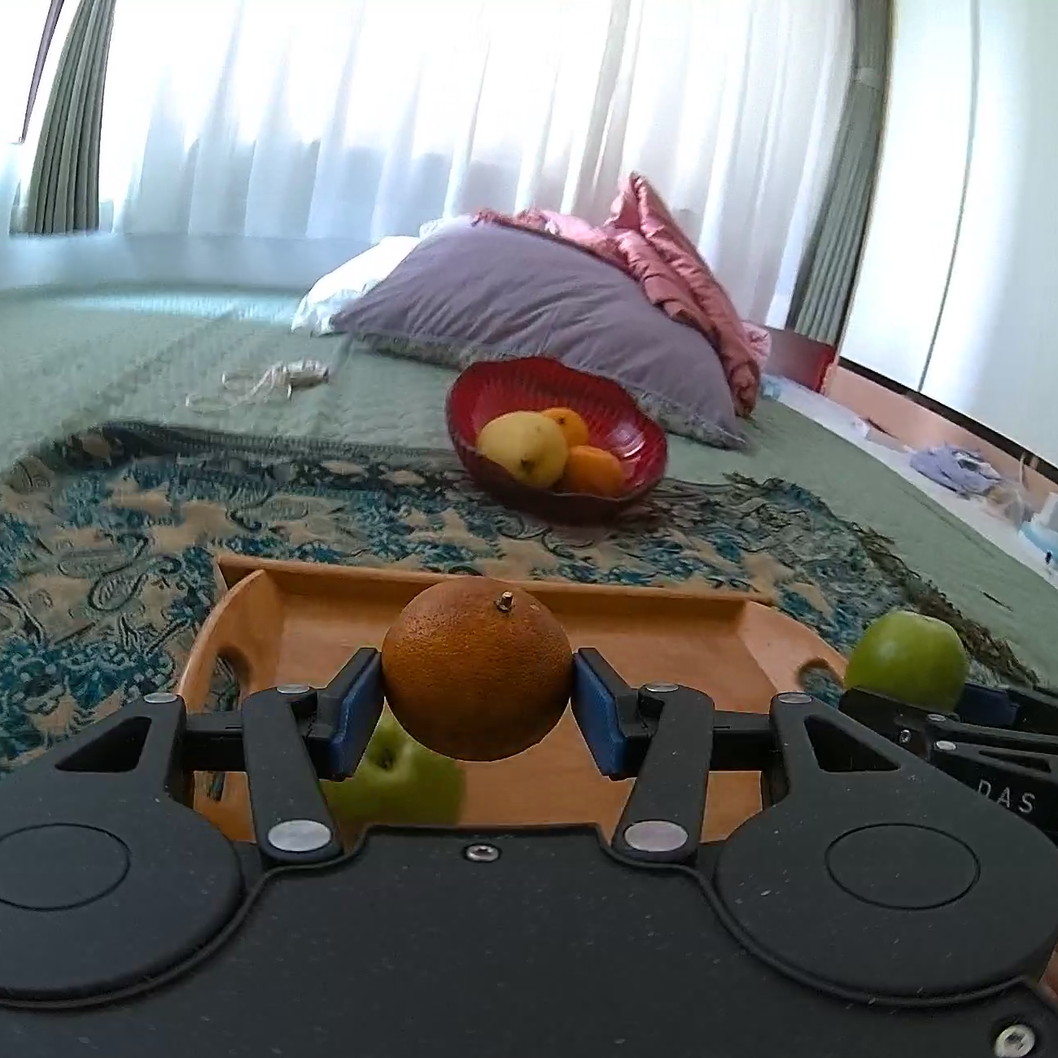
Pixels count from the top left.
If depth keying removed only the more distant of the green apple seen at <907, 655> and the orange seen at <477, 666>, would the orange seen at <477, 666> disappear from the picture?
no
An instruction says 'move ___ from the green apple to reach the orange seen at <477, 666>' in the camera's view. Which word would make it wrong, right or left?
right
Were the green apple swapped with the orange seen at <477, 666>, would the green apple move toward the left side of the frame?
yes
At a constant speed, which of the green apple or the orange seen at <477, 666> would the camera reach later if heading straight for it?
the green apple
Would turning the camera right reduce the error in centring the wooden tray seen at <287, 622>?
no
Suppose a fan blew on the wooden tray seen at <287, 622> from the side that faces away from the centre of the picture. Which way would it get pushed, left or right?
right
